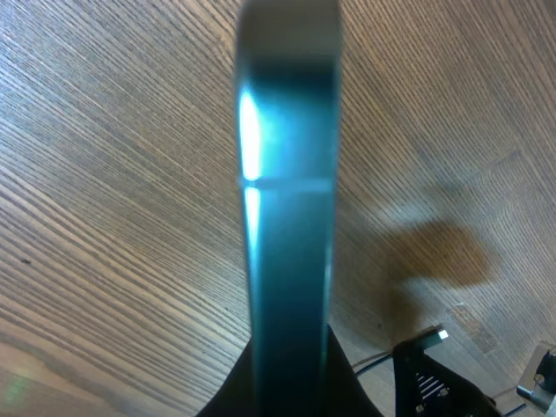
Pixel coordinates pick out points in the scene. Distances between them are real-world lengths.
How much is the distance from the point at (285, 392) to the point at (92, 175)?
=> about 18.7cm
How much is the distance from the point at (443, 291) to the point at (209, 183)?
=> about 20.1cm
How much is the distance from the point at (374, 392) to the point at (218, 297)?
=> about 19.7cm
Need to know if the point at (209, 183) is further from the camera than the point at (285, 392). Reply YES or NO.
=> YES
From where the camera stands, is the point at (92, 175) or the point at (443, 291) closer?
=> the point at (92, 175)
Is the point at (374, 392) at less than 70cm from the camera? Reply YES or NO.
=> YES
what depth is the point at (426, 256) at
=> about 26.9cm
